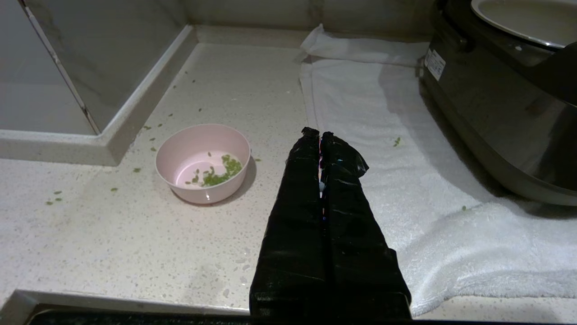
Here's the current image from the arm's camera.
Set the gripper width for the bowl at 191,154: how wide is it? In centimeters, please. 12
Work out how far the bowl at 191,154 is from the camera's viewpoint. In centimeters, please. 42
